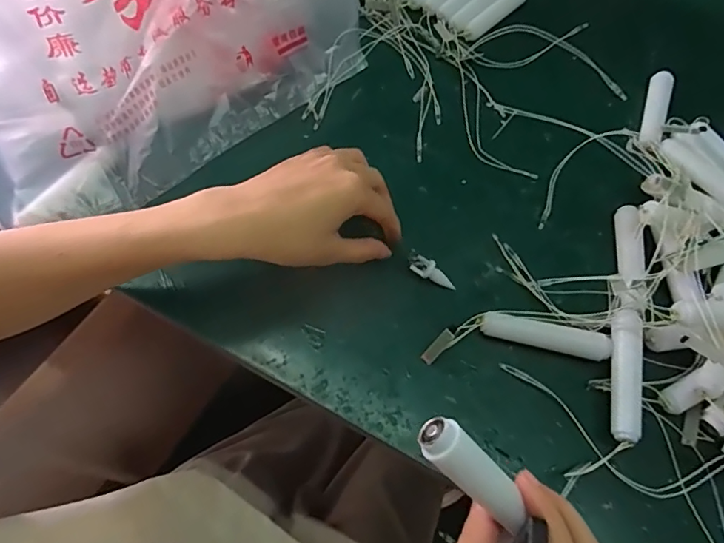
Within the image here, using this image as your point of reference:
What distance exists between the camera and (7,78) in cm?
40.8

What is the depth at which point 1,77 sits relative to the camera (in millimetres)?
406

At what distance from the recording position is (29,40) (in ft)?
1.304

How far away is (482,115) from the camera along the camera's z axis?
46.3cm

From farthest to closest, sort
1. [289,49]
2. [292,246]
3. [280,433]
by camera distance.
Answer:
[280,433]
[289,49]
[292,246]

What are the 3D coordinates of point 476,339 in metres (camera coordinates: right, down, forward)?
(0.081, 0.048, 0.358)

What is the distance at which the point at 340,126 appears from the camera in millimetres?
451

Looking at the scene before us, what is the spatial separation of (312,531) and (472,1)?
1.929ft

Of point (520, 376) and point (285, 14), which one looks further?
point (285, 14)

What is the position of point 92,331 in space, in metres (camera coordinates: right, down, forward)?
(-0.370, 0.082, 0.692)

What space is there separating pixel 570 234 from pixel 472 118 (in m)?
0.140

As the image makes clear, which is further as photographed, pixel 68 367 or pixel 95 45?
pixel 68 367

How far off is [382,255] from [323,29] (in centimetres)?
21.9

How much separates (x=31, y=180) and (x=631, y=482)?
46.2 cm

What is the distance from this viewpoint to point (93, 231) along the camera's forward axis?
0.298 metres

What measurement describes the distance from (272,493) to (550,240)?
1.383 ft

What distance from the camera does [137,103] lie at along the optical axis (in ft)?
1.286

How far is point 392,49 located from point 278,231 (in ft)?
0.914

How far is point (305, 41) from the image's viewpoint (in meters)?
0.439

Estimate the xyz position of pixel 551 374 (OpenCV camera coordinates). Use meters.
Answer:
(0.132, 0.072, 0.351)

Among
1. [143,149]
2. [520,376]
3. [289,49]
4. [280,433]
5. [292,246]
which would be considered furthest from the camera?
[280,433]

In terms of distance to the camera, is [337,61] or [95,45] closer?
[95,45]

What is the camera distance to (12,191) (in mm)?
369
